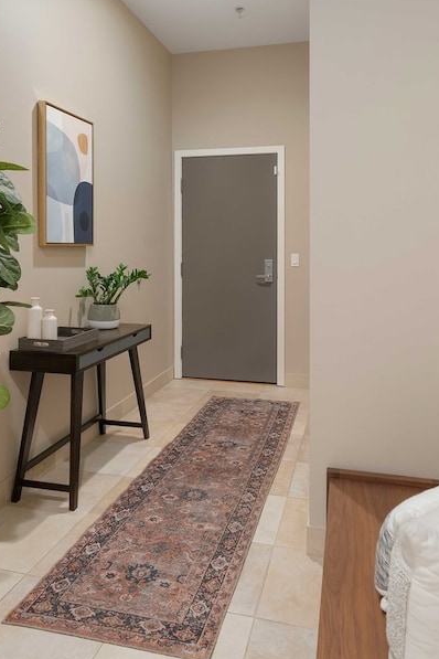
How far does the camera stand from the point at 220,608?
2.05 meters

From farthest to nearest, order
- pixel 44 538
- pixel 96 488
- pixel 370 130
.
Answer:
pixel 96 488, pixel 44 538, pixel 370 130

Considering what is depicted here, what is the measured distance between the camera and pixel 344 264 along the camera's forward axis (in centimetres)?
217

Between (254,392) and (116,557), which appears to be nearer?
(116,557)

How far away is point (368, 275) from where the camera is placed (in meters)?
2.15

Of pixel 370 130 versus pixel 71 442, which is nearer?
pixel 370 130

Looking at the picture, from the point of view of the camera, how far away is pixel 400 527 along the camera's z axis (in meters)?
1.27

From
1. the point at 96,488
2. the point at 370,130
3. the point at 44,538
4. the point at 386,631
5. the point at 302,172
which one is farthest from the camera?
the point at 302,172

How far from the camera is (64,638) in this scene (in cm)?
190

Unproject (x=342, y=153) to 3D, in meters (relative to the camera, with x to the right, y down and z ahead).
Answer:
(0.47, -0.67, 2.11)

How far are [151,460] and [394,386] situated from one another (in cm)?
161

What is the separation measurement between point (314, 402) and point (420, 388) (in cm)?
40

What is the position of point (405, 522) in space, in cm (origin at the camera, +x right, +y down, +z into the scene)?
(41, 42, 132)

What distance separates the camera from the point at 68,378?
10.8 ft

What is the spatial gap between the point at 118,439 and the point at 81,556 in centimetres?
134

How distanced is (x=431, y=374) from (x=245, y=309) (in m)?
2.98

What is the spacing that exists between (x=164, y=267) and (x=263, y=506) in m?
2.63

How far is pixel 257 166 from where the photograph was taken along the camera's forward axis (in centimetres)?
483

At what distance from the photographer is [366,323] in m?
2.18

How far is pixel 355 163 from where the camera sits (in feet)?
6.90

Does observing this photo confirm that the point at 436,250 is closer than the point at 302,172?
Yes

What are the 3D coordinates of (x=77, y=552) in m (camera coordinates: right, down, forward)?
(-0.56, 0.86, 2.38)

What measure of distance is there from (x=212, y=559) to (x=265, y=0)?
3523 mm
